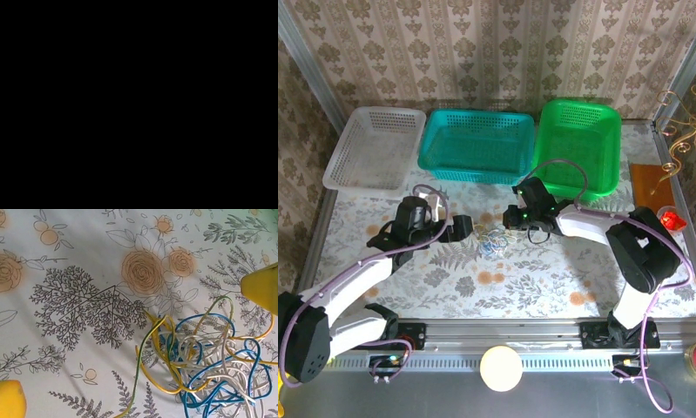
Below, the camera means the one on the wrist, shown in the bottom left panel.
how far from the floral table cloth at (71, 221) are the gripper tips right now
16.8 centimeters
